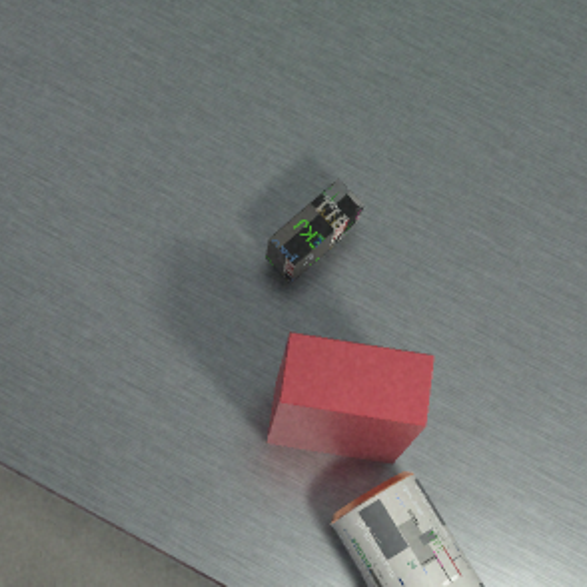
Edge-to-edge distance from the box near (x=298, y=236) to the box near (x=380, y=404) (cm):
7.3
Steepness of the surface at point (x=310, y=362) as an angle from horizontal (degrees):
0
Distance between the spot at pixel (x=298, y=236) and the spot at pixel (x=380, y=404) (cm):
18.1
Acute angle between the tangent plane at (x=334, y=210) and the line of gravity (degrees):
89
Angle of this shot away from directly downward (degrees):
15
